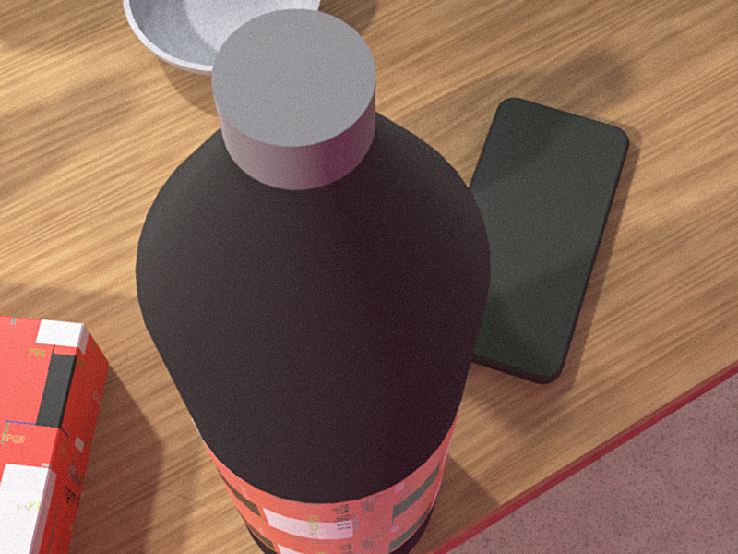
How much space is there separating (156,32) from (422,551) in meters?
0.30

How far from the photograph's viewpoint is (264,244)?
0.729 ft

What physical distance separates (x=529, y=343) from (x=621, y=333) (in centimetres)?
4.6

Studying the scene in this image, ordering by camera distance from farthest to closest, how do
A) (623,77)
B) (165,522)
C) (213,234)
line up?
(623,77)
(165,522)
(213,234)

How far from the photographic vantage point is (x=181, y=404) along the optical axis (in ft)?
1.63

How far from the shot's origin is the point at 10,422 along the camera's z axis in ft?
1.45

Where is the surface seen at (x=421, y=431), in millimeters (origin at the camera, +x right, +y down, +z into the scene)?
(14, 41, 290)

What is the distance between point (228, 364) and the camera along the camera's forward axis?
0.807ft

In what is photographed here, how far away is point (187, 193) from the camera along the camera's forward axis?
241 millimetres

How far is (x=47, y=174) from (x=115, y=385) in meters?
0.12

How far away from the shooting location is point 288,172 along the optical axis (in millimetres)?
202

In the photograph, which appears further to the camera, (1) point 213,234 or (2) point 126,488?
(2) point 126,488

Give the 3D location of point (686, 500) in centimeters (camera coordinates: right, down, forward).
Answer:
(36.4, 25.6, 125.5)

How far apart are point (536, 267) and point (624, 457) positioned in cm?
81.8

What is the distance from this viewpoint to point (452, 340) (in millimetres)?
256

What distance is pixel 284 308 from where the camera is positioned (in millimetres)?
231

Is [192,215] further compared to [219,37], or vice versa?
[219,37]

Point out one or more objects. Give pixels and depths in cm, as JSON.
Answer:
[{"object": "bottle", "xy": [315, 294], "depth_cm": 22.9}]
